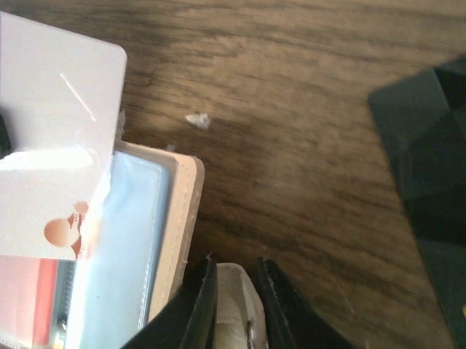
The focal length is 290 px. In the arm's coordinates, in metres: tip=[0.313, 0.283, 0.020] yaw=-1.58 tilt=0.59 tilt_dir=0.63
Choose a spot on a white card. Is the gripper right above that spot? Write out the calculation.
White card: pixel (58, 87)
Spot straight below the gripper: (236, 276)
Error right in the picture ≈ -0.052 m
Error up in the picture ≈ 0.063 m
Picture right, in the arm's axes = (cos(yaw), sin(yaw)) = (cos(-1.58), sin(-1.58)) = (-0.009, -1.000)
Picture up, in the arm's axes = (-sin(yaw), cos(yaw)) = (1.000, -0.009)
Move = error right × picture right + error up × picture up = -0.052 × (-0.009, -1.000) + 0.063 × (1.000, -0.009) = (0.063, 0.051) m
New position = tip + move = (0.313, 0.283) + (0.063, 0.051) = (0.376, 0.334) m
Distance to move = √(0.063² + 0.051²) = 0.081 m
Lined up (within 0.02 m)? 0.081 ≥ 0.02, so no
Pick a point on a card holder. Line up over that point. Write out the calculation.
Card holder: pixel (182, 210)
Spot straight below the gripper: (236, 276)
Error right in the picture ≈ -0.010 m
Error up in the picture ≈ 0.024 m
Picture right, in the arm's axes = (cos(yaw), sin(yaw)) = (cos(-1.58), sin(-1.58)) = (-0.009, -1.000)
Picture up, in the arm's axes = (-sin(yaw), cos(yaw)) = (1.000, -0.009)
Move = error right × picture right + error up × picture up = -0.010 × (-0.009, -1.000) + 0.024 × (1.000, -0.009) = (0.024, 0.010) m
New position = tip + move = (0.313, 0.283) + (0.024, 0.010) = (0.337, 0.293) m
Distance to move = √(0.024² + 0.010²) = 0.026 m
Lined up before the move (within 0.02 m)? 0.026 ≥ 0.02, so no
